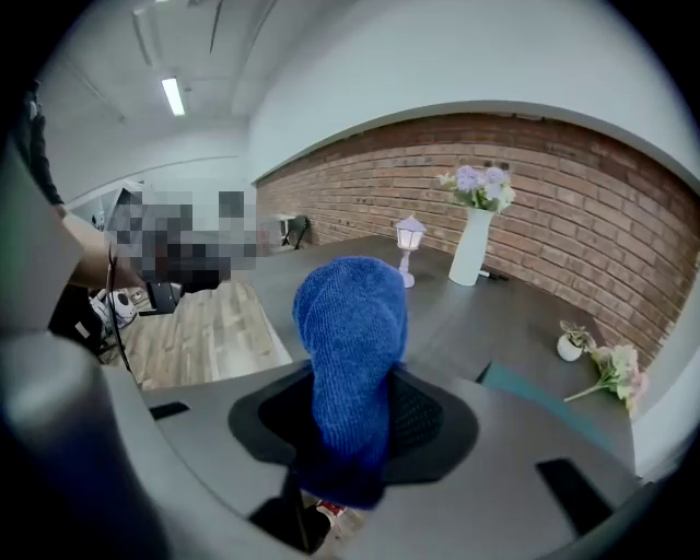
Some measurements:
**Question:** Estimate how far from the lens the spot at pixel (x=232, y=182) is. Answer in inches. A rough figure will do. Just the number.
**Answer:** 119

**Question:** Range to the spot at pixel (x=346, y=143) in inches? A rough figure will do. Just the number.
**Answer:** 40

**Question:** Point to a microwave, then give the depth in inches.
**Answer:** not visible

**Question:** Give a pixel on the cloth, and its distance along the optical axis in inches.
**Answer:** (x=352, y=345), 3 inches

